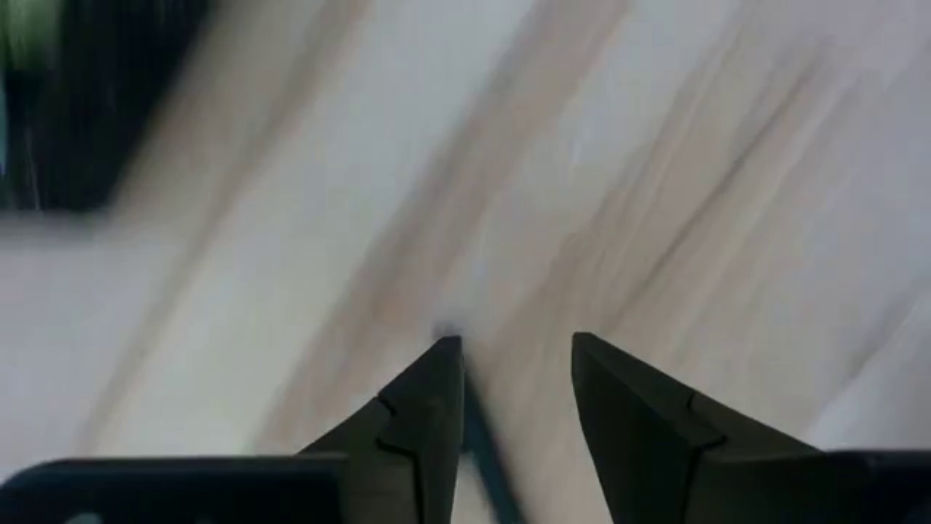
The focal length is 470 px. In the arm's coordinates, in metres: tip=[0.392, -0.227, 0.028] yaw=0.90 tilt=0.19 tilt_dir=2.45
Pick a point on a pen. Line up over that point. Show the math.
Pen: pixel (485, 466)
Where the gripper would land: (503, 315)
Offset right in the picture ≈ -0.006 m
Offset up in the picture ≈ -0.049 m
Picture right, in the arm's axes = (cos(yaw), sin(yaw)) = (cos(0.90), sin(0.90)) = (0.622, 0.783)
Picture up, in the arm's axes = (-sin(yaw), cos(yaw)) = (-0.783, 0.622)
Move = offset right × picture right + offset up × picture up = -0.006 × (0.622, 0.783) + (-0.049) × (-0.783, 0.622) = (0.035, -0.035) m
Goal = tip + move = (0.392, -0.227) + (0.035, -0.035) = (0.427, -0.262) m
Length of the move = √(0.035² + (-0.035)²) = 0.049 m
Lined up before the move (within 0.02 m)? 0.049 ≥ 0.02, so no
